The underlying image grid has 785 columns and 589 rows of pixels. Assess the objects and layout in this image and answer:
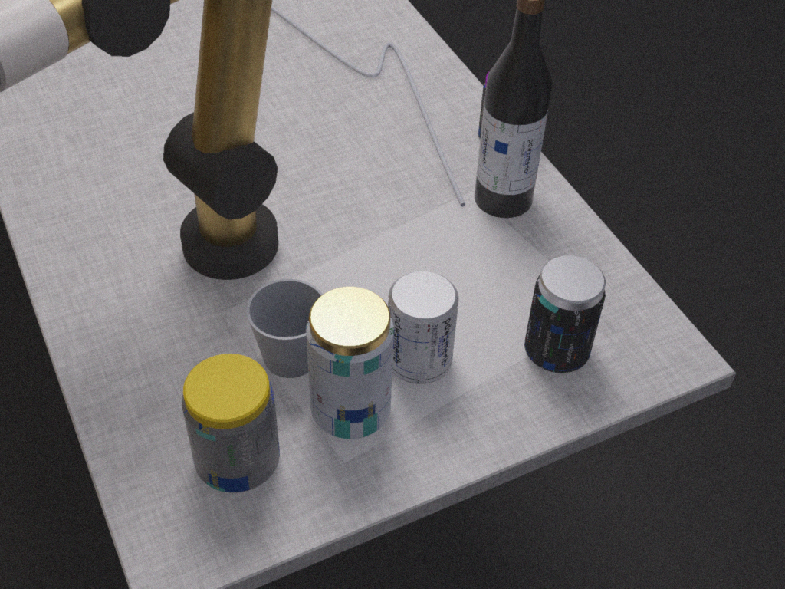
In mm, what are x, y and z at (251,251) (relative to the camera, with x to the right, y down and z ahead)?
(-167, -51, 1230)

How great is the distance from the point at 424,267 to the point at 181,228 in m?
0.297

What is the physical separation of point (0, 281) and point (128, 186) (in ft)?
3.338

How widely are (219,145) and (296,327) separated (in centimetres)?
21.9

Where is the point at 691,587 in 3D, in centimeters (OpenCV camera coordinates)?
(51.5, 50.4, 179.6)

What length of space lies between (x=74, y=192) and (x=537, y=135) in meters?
0.593

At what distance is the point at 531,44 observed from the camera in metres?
1.162

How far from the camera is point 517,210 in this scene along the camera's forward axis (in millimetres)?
1322

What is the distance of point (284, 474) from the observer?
42.02 inches

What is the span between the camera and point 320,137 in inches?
56.15

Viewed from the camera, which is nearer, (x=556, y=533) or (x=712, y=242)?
(x=556, y=533)

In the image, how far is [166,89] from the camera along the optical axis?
1490 millimetres

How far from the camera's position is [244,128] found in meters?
1.125

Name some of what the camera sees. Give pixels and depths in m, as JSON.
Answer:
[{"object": "jar", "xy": [231, 422], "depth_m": 0.962}]

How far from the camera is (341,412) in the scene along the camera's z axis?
3.468 ft

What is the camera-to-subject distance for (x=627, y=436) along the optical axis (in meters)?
2.001

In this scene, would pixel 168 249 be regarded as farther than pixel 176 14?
No

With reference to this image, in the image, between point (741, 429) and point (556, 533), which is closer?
point (556, 533)
